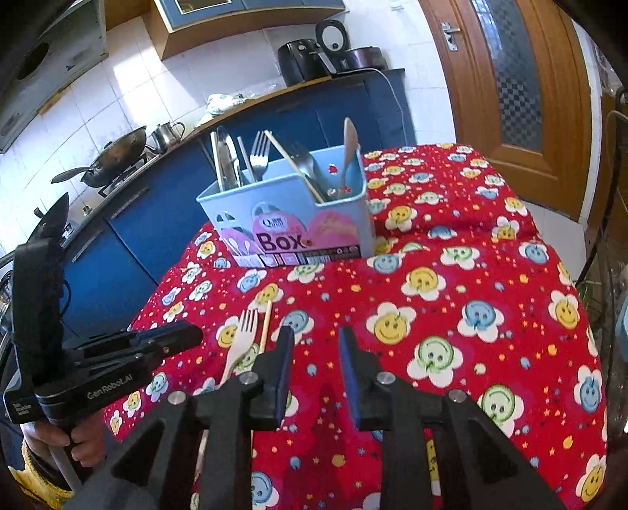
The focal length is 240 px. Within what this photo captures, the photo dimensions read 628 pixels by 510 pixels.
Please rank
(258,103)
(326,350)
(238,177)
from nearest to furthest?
(326,350) < (238,177) < (258,103)

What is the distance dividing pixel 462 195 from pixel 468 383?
24.2 cm

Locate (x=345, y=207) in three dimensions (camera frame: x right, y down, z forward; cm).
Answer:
(2.9, -6.1, 21.8)

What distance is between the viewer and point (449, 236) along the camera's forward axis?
9.59 inches

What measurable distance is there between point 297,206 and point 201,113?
1.182 m

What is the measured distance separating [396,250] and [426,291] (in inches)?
3.51

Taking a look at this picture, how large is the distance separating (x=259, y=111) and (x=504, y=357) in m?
0.896

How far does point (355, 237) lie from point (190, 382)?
22.9 cm

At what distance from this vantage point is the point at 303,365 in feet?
0.598

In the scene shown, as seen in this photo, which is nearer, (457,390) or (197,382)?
(457,390)

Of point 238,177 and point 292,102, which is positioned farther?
point 292,102

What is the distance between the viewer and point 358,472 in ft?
0.356

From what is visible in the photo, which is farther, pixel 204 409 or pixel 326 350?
pixel 326 350

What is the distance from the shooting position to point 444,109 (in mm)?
1013

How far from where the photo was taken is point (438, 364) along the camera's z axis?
0.142 m

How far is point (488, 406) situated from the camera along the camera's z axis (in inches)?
4.17

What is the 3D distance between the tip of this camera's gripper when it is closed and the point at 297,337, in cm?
8.0

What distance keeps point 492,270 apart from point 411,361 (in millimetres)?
115

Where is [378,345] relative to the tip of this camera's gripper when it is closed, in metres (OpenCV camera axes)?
(0.047, 0.018, 0.044)

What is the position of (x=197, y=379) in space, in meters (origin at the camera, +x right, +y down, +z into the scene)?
(-0.118, 0.108, 0.205)

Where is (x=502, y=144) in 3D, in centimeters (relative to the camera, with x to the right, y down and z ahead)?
(103.1, -70.1, 87.4)

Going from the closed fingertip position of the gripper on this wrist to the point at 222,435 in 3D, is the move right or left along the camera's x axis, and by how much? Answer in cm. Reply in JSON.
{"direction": "left", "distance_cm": 2.7}

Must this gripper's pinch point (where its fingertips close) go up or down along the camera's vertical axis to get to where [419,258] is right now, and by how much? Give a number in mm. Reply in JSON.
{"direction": "up", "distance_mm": 50}

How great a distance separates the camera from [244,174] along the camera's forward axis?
279 millimetres

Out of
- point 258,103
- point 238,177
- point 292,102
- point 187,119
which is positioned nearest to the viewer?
point 238,177

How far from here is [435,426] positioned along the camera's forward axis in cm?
6.2

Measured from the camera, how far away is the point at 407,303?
0.619 ft
